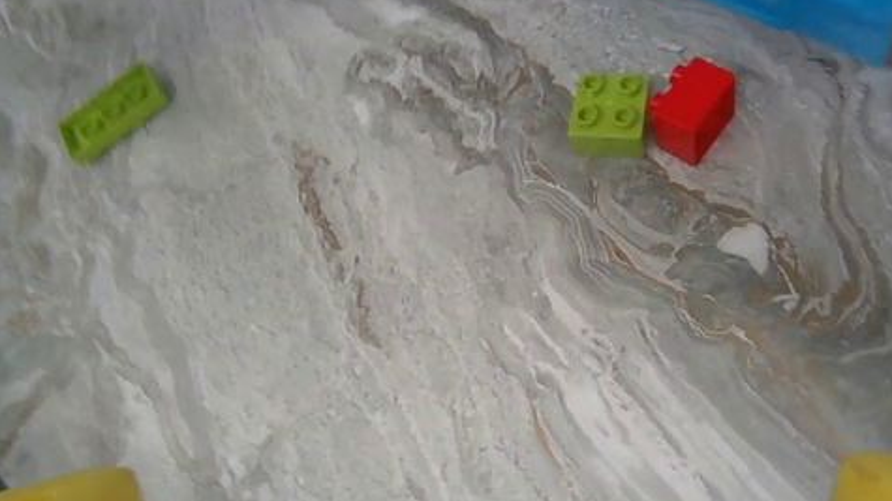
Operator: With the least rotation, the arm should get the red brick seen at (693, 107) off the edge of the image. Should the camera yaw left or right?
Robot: left
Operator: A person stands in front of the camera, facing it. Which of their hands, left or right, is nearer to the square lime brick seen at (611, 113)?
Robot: left
